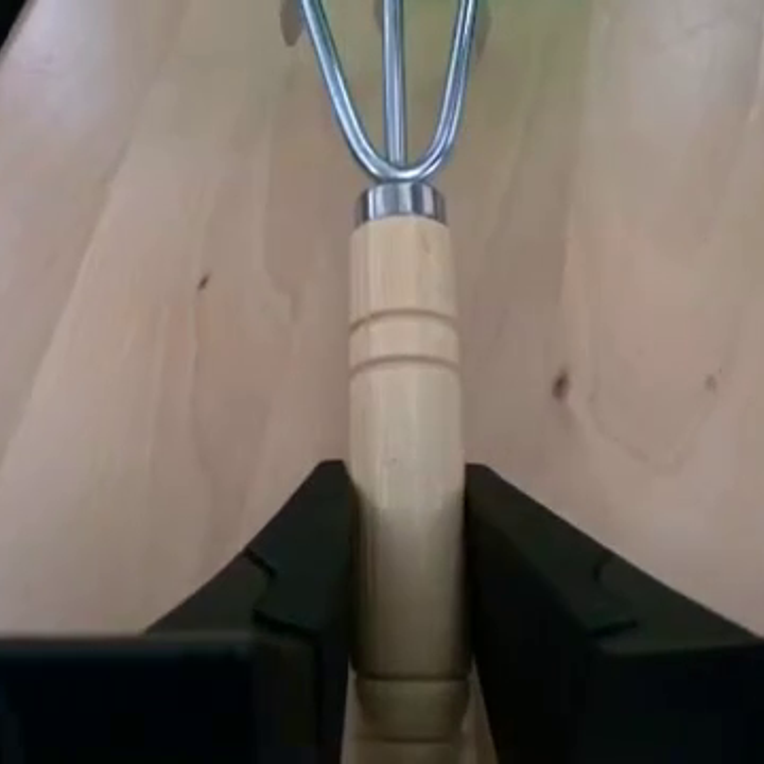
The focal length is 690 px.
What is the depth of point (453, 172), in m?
0.14
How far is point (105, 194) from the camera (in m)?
0.15
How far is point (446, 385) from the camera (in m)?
0.10
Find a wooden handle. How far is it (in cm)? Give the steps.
Position in the image: (406, 463)
Edge pixels: (360, 490), (462, 488)
Apparent span = sqrt((462 - 360)**2 + (490 - 488)**2) = 102 px
Actual span ~ 1.4 cm
Depth = focal length * actual span / apparent span = 690 * 1.4 / 102 = 9.5 cm
